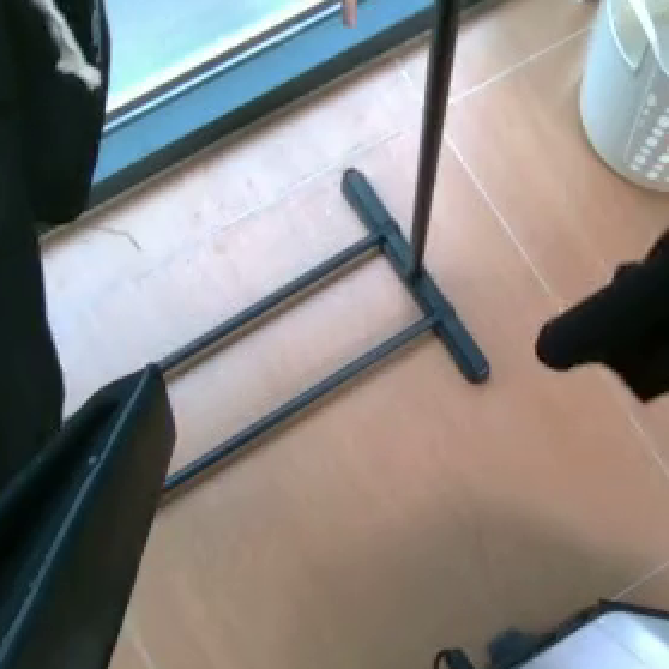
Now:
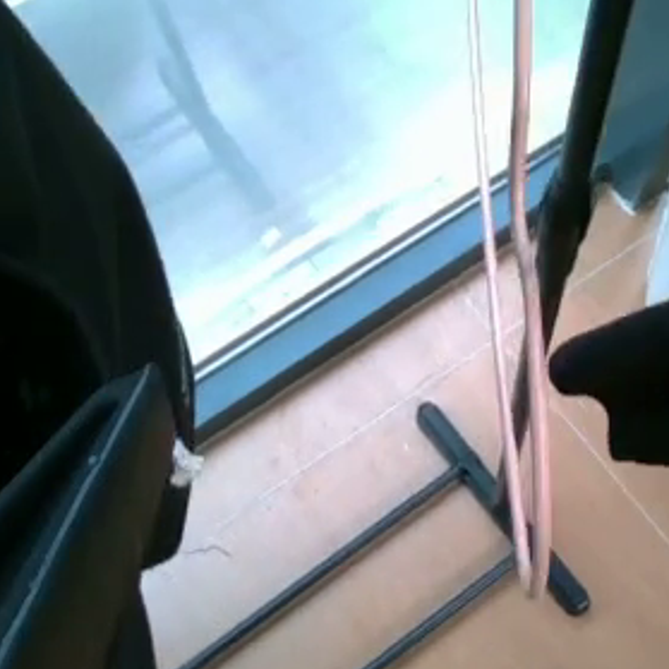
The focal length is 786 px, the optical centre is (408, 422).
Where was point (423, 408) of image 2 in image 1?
[348, 175]
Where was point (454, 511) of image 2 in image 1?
[369, 277]
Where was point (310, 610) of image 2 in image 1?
[223, 361]
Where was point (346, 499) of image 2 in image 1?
[265, 259]
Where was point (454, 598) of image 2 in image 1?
[362, 358]
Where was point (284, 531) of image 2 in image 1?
[201, 284]
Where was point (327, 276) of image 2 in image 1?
[257, 31]
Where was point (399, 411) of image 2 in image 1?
[325, 176]
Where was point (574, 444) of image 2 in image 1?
[492, 224]
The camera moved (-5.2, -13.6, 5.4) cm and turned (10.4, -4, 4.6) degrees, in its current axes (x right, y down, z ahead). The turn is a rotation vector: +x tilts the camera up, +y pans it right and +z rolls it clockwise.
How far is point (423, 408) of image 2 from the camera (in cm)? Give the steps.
Same point in image 1: (348, 175)
Lens distortion: small
Without the rotation = (348, 175) rotated by (-10.4, 4, -4.6) degrees = (391, 328)
Disparity in y = 328 − 408 = -80 px
Pixels from centre = 328 − 422 = -94 px
Depth = (focal length × move down − pixels from centre × move ahead) / disparity = (786 × (-13.6) − (-94) × 5.4) / (-80) = (-10689.6 − (-507.6)) / (-80) = -10182 / (-80) = 127.3 cm
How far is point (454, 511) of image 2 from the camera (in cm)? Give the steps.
Same point in image 1: (369, 277)
Lens distortion: small
Without the rotation = (369, 277) rotated by (-10.4, 4, -4.6) degrees = (419, 423)
Disparity in y = 423 − 511 = -88 px
Pixels from centre = 423 − 422 = 1 px
Depth = (focal length × move down − pixels from centre × move ahead) / disparity = (786 × (-13.6) − 1 × 5.4) / (-88) = (-10689.6 − 5.4) / (-88) = -10695 / (-88) = 121.5 cm
